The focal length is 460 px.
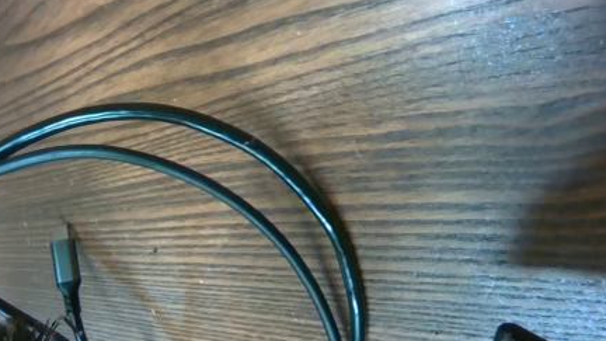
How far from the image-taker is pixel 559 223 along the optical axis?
0.106 meters

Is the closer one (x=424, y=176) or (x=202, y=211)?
(x=424, y=176)

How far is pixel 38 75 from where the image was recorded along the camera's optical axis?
0.187m

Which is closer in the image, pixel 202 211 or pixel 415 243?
pixel 415 243

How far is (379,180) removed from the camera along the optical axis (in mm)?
124

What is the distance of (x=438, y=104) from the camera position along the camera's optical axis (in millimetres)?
110

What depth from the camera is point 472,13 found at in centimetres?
10.0

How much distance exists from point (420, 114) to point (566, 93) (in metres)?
0.030

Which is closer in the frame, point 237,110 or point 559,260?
point 559,260

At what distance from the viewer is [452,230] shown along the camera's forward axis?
119 millimetres

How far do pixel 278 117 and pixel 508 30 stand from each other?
0.063 meters

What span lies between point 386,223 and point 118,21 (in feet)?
0.366

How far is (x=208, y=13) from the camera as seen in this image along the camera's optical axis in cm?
13.4

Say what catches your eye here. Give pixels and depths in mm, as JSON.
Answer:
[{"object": "plug", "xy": [62, 260], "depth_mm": 219}]

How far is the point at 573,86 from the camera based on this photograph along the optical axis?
0.096m

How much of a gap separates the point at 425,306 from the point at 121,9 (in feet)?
0.445

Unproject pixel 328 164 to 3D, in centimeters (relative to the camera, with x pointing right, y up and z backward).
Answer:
(0.7, 0.2, -13.1)

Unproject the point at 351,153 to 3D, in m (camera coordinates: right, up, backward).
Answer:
(0.013, 0.005, -0.126)
